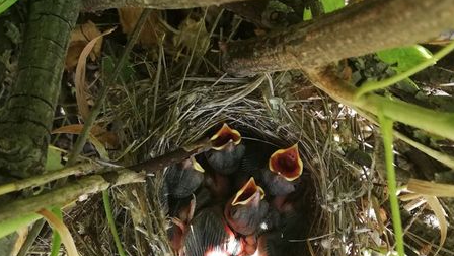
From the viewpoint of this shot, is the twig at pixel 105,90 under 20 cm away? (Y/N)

N.

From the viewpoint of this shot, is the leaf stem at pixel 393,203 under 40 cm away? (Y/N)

Y.

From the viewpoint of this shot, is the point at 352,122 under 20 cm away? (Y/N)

N.

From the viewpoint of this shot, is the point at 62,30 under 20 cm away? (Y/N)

N.

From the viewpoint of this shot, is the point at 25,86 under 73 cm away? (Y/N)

Y.

